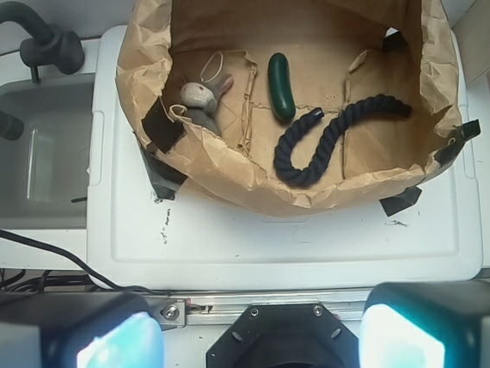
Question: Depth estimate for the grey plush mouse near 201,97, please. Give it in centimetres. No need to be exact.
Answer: About 26 centimetres

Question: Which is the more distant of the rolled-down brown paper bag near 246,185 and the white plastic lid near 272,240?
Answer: The white plastic lid

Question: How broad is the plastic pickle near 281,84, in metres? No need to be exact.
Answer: About 0.02 metres

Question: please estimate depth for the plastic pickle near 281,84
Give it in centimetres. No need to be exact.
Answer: About 28 centimetres

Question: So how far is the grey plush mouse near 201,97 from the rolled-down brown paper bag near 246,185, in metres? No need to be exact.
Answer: About 0.13 metres

